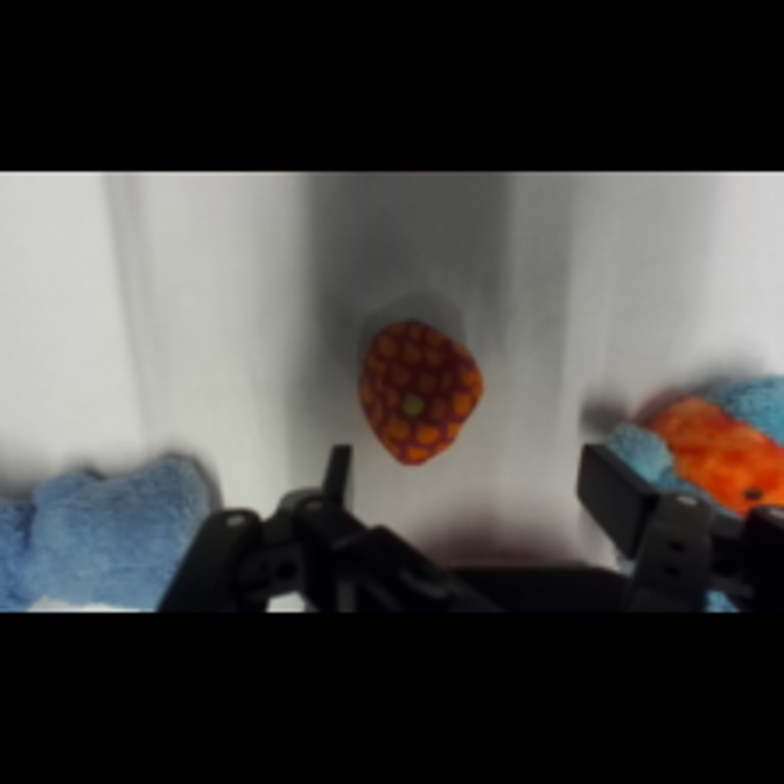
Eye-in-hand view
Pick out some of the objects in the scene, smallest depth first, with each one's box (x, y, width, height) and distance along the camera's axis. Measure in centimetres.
blue plush toy: [0, 458, 210, 154], 20.6 cm
orange patterned toy: [360, 322, 123, 144], 20.7 cm
orange and blue plush: [609, 378, 175, 140], 21.5 cm

